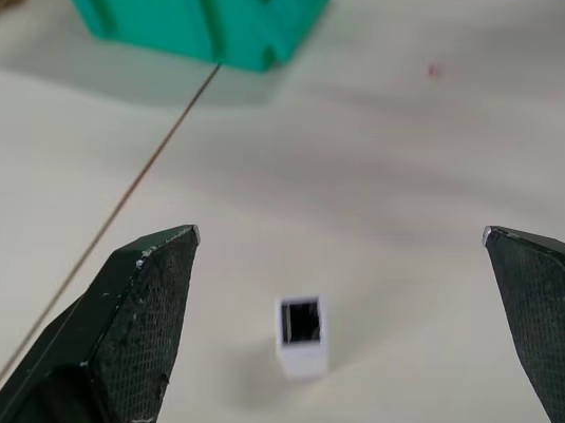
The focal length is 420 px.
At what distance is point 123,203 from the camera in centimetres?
21.2

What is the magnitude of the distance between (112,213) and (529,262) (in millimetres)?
185

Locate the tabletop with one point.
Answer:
(439, 167)

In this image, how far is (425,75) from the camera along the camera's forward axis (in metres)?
0.242

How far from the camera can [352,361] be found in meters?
0.151

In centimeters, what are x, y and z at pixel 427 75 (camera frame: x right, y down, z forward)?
(8.5, -8.1, 24.2)

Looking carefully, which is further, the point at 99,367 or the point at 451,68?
the point at 451,68

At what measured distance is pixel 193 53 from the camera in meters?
0.266

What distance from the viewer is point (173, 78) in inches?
10.41

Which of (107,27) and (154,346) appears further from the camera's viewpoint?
(107,27)

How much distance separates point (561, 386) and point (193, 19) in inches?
9.56

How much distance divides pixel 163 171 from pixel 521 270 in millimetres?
181

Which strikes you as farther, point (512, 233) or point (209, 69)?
point (209, 69)

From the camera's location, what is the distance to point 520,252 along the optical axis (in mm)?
85

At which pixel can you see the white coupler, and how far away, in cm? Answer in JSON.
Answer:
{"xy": [302, 337], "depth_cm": 14.2}

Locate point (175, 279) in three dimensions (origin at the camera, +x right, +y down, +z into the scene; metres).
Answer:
(-0.022, 0.014, 0.088)

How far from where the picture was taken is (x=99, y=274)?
0.236ft

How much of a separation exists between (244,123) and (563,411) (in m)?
0.199

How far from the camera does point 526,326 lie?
3.24 inches
